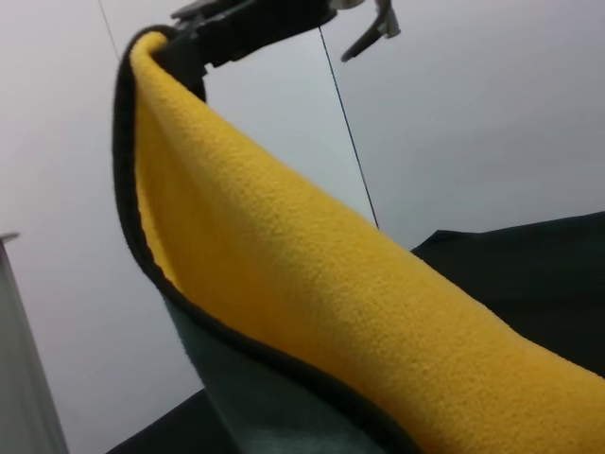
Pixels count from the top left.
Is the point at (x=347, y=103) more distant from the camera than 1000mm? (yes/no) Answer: No.
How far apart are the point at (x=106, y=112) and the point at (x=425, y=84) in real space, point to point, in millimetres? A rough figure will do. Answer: 440
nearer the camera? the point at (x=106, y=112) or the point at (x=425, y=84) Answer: point at (x=106, y=112)
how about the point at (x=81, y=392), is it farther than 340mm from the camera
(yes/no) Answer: Yes.
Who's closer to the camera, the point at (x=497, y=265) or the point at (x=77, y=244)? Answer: point at (x=77, y=244)
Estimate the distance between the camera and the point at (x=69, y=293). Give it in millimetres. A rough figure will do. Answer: 524
